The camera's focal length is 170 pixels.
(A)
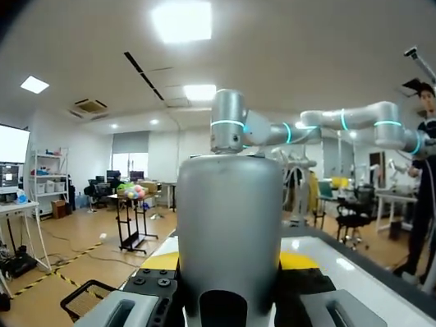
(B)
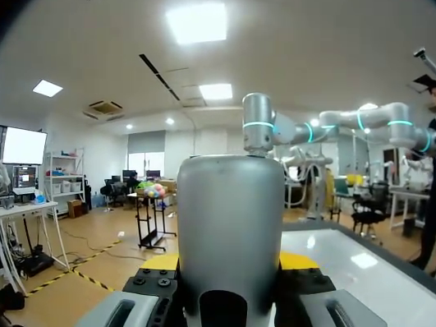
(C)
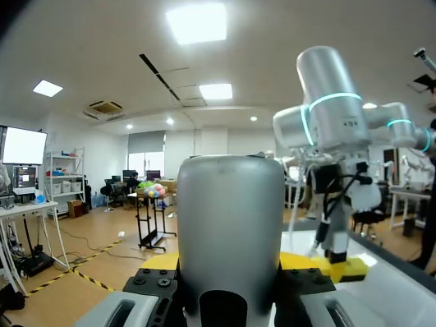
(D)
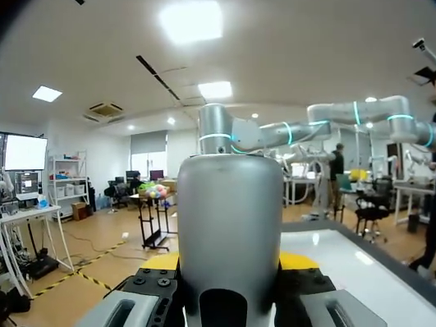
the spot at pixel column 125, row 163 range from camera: 18 feet
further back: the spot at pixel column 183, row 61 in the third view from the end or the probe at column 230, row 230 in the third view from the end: the spot at pixel column 183, row 61 in the third view from the end
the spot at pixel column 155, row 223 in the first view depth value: 11 feet
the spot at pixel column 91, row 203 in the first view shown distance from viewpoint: 14 feet
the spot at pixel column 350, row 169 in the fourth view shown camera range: 13 feet
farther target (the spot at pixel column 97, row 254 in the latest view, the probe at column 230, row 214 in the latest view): the spot at pixel column 97, row 254 in the latest view
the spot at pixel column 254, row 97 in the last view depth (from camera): 12 feet
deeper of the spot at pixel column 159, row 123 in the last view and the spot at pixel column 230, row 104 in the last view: the spot at pixel column 159, row 123 in the last view
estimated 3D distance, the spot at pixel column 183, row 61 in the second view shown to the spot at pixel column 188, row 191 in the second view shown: 9 feet
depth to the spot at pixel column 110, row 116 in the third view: 13 feet
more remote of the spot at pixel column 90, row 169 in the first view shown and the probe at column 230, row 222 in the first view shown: the spot at pixel column 90, row 169 in the first view shown
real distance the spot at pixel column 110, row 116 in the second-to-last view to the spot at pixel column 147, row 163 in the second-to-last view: 6 feet
